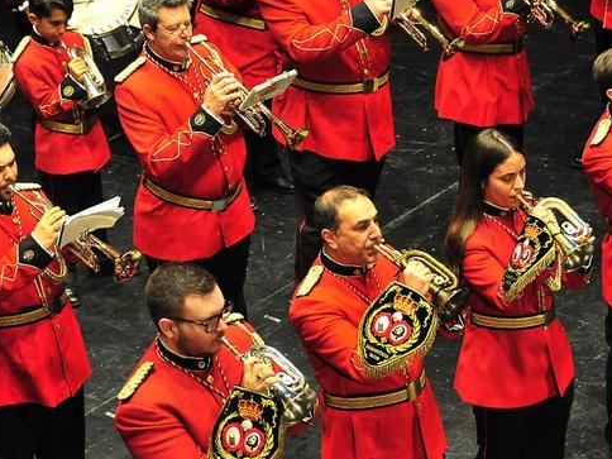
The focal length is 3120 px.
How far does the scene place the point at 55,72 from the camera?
14.4 metres

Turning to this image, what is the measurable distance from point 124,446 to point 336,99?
1894 mm

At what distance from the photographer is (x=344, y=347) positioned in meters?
9.73

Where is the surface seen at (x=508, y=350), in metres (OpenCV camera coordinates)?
(0.71, 0.42, 10.84)

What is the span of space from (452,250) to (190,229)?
227cm

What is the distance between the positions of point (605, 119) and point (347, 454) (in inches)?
87.0

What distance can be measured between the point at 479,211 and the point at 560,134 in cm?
679

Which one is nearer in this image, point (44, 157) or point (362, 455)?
point (362, 455)

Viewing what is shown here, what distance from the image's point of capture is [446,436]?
12943 millimetres

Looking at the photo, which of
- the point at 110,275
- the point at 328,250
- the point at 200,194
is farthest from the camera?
the point at 110,275

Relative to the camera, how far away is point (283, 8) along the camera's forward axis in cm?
1341

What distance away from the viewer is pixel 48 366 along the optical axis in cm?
1144

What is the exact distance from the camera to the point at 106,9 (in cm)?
1543

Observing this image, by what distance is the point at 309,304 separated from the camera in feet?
32.3

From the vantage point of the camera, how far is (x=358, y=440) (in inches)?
401

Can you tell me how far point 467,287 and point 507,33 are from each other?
12.8 ft

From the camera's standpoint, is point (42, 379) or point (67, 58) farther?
point (67, 58)

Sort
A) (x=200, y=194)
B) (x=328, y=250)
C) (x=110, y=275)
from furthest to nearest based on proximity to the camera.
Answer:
(x=110, y=275) → (x=200, y=194) → (x=328, y=250)

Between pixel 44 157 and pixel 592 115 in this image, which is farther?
pixel 592 115

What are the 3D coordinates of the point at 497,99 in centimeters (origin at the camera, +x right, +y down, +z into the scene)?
(91, -62, 1479)

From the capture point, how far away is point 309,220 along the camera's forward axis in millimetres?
13978

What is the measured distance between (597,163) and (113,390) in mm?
3069

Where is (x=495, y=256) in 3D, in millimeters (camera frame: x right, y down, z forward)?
(645, 91, 10633)
